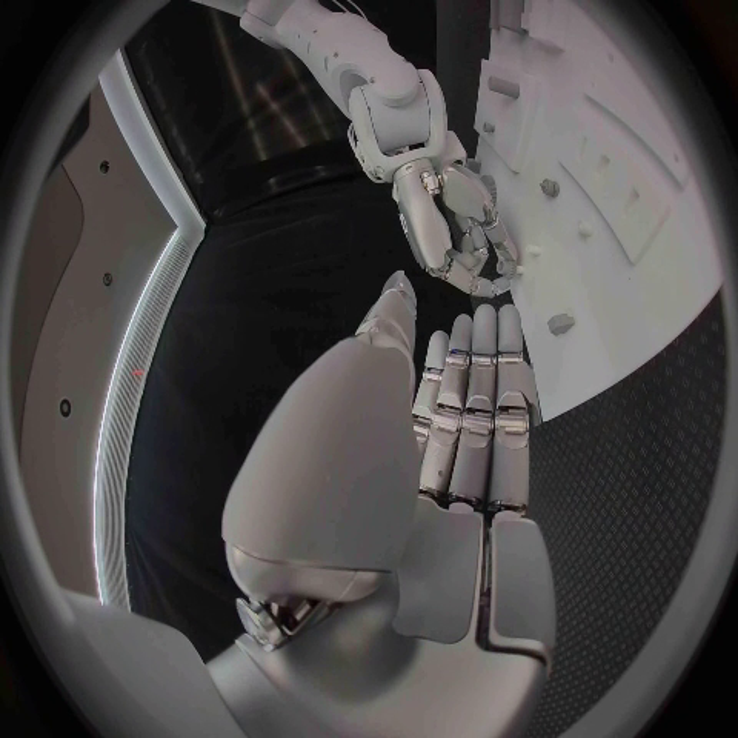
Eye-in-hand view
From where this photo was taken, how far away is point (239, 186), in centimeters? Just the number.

110.1

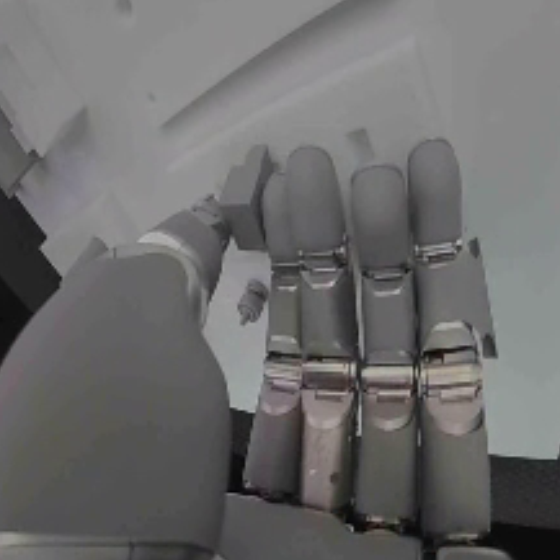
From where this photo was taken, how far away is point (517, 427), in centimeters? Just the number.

17.7

